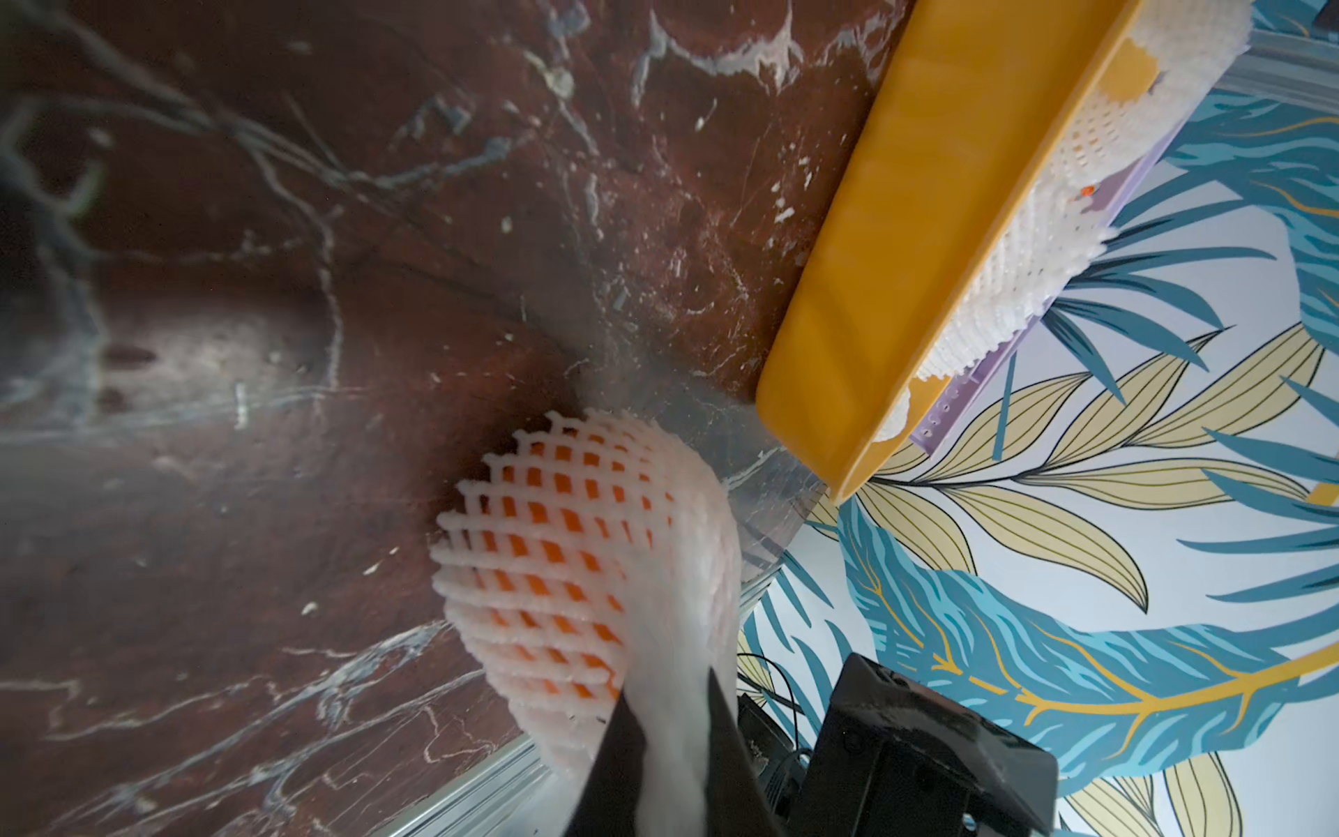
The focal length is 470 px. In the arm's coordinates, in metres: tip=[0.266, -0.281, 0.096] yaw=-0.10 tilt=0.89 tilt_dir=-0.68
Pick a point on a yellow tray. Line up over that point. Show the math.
Yellow tray: pixel (992, 68)
Going straight down, the gripper lands at: (560, 558)
Gap right in the picture: about 0.177 m
Gap up in the picture: about 0.054 m
Picture right, in the arm's axes = (cos(yaw), sin(yaw)) = (cos(-0.10), sin(-0.10)) = (0.995, -0.100)
Picture up, in the arm's axes = (-sin(yaw), cos(yaw)) = (0.100, 0.995)
Move = gap right * picture right + gap up * picture up = 0.177 * (0.995, -0.100) + 0.054 * (0.100, 0.995) = (0.182, 0.036) m
Goal = tip + move = (0.266, -0.281) + (0.182, 0.036) = (0.448, -0.245) m
Length of the move = sqrt(0.182^2 + 0.036^2) = 0.186 m
Lined up to begin with (within 0.02 m)? 0.186 >= 0.02, so no
